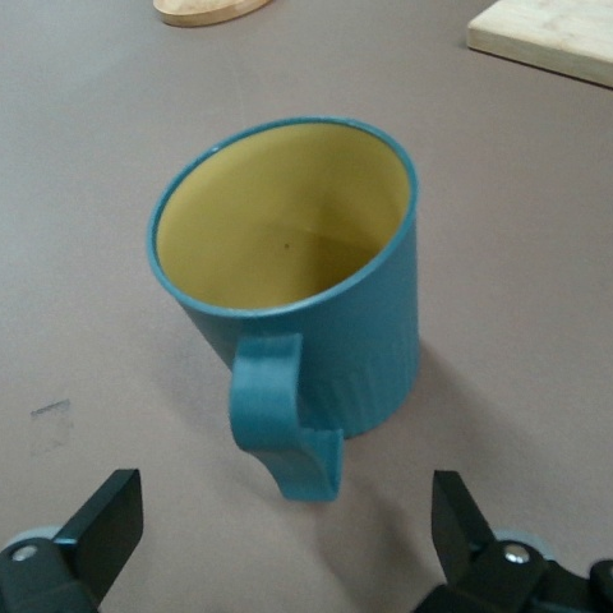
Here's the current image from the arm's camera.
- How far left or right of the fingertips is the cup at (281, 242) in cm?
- left: 0.4 centimetres
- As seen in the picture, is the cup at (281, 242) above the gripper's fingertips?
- yes
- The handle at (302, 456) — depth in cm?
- 13.2 centimetres
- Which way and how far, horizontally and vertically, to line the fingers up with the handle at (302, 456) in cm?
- right: 0.6 centimetres and up: 2.6 centimetres
